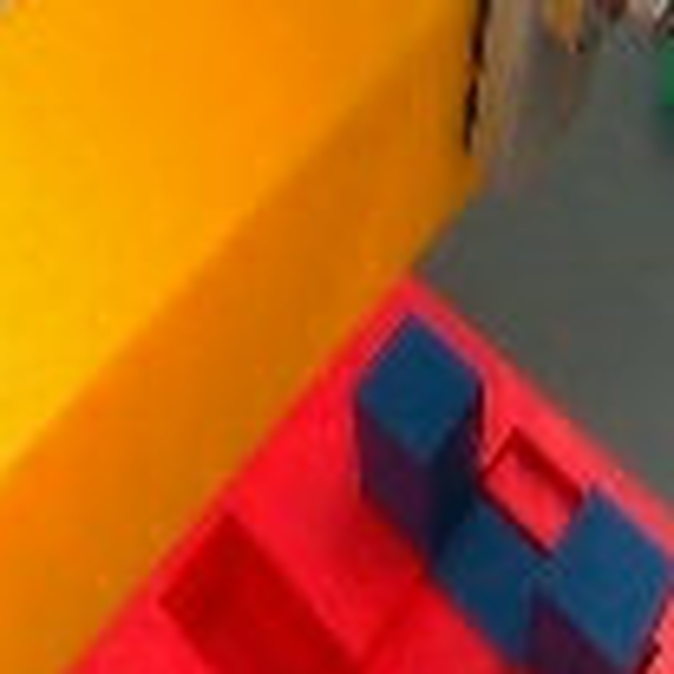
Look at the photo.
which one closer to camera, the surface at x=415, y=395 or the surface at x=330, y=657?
surface at x=415, y=395
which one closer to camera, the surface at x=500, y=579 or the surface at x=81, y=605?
surface at x=81, y=605
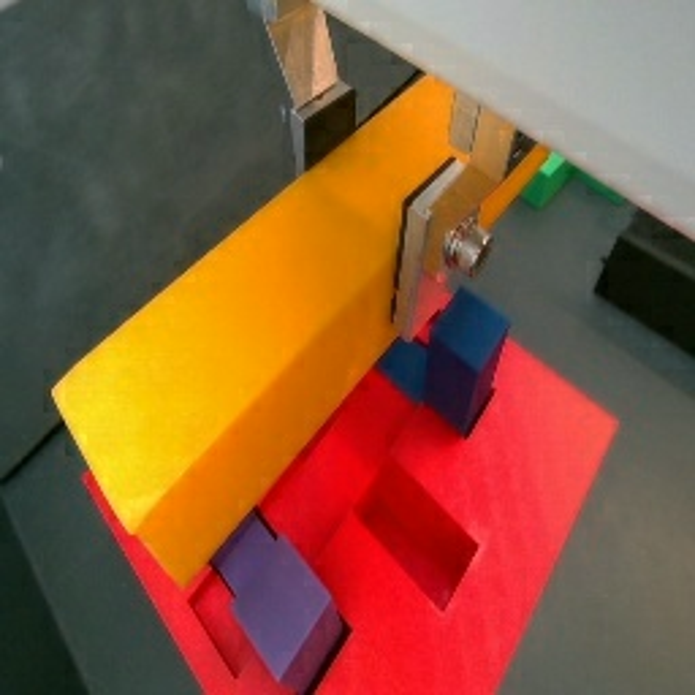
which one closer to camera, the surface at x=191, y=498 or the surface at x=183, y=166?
surface at x=191, y=498
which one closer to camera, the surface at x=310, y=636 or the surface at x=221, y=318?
surface at x=221, y=318
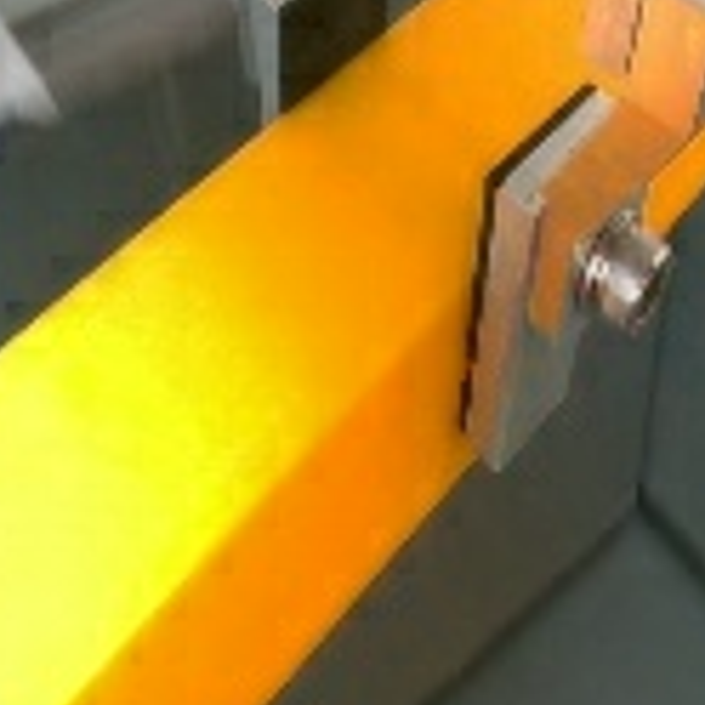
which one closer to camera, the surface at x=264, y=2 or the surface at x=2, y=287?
surface at x=264, y=2
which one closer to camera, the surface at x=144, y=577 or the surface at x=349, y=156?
surface at x=144, y=577
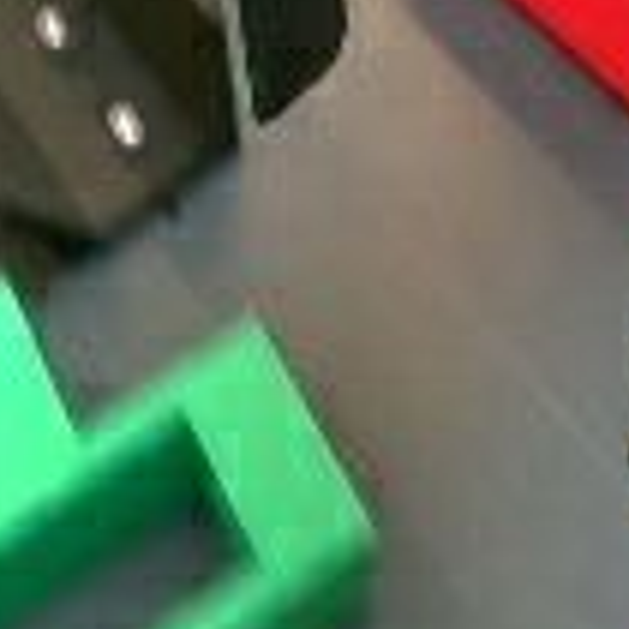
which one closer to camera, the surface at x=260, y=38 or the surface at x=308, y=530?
surface at x=260, y=38
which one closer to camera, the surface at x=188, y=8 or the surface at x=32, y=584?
surface at x=32, y=584
